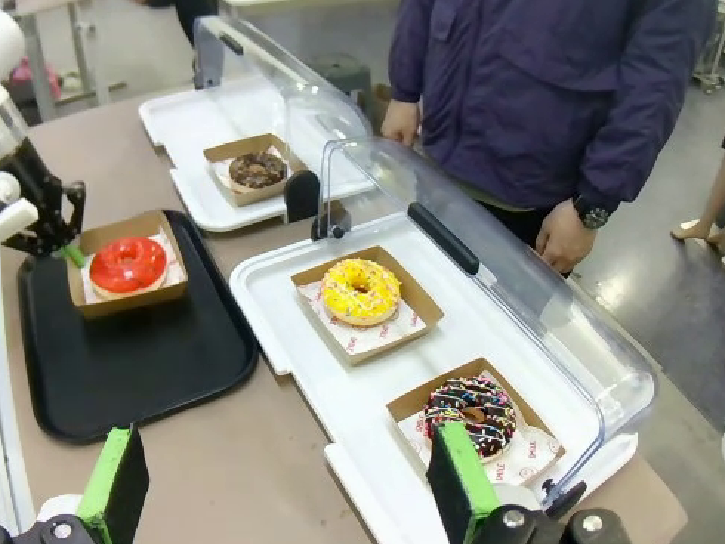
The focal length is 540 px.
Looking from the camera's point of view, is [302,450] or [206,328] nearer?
[302,450]

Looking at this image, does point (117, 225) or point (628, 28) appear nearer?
point (628, 28)

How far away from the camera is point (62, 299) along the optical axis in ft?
2.05

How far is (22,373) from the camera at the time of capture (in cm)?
53.3

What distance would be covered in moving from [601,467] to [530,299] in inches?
8.06

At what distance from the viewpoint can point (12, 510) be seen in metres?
0.53

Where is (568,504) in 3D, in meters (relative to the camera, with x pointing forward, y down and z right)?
(0.434, 0.211, 0.191)

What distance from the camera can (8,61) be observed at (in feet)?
1.65

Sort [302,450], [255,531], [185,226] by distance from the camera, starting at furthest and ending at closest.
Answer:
[185,226] → [302,450] → [255,531]

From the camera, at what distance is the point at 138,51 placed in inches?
99.12

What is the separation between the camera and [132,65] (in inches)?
99.38

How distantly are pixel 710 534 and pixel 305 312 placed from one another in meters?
1.31

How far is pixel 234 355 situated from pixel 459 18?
0.54m

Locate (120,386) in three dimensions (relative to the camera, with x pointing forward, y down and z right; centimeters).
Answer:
(54.0, 12.8, -26.5)

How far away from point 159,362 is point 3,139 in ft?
0.99

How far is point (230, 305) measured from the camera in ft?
2.08

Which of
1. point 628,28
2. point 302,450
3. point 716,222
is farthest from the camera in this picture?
point 716,222

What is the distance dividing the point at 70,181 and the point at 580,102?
0.81m

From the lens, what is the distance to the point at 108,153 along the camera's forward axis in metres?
0.89

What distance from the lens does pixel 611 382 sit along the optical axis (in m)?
0.39

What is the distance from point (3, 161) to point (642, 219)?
2.29 m

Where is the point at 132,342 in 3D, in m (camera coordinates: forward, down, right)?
(0.586, 0.083, -0.269)

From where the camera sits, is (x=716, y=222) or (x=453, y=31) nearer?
(x=453, y=31)
